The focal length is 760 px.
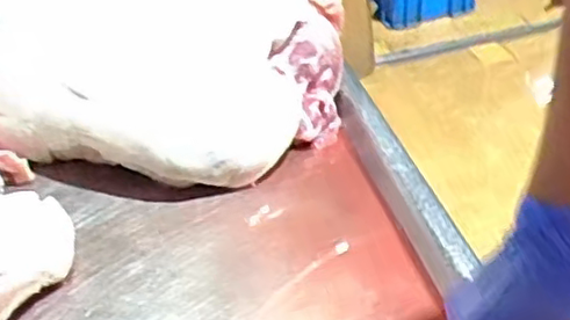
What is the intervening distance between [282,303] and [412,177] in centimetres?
16.8

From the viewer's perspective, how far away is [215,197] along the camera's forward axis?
28.56 inches

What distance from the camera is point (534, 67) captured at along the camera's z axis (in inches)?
101.39

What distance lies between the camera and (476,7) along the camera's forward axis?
2563 mm

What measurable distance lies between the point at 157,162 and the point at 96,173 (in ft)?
0.27

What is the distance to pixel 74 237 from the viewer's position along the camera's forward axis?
0.68 metres

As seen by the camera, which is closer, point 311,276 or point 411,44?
point 311,276

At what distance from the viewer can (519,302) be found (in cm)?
40.7

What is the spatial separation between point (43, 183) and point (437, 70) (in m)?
1.86

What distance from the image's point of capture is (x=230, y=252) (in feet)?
2.21

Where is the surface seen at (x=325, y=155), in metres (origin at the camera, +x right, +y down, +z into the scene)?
(0.041, -0.004, 0.775)

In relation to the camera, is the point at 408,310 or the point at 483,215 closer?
the point at 408,310

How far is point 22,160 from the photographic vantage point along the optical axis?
0.75 meters

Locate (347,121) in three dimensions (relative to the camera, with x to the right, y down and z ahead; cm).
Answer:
(6.6, -4.1, 79.8)

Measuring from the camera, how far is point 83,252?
26.68 inches

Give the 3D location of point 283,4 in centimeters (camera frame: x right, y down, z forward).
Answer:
(-0.1, -16.5, 80.3)

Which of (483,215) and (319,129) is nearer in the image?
(319,129)

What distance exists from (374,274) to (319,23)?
29.7 centimetres

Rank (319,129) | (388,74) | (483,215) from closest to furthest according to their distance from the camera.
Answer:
(319,129) → (483,215) → (388,74)

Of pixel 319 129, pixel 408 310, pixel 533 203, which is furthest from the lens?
pixel 319 129

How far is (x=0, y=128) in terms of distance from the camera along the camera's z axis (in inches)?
30.13

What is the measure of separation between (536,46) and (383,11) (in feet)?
2.00

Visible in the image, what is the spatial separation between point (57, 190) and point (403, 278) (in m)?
0.34
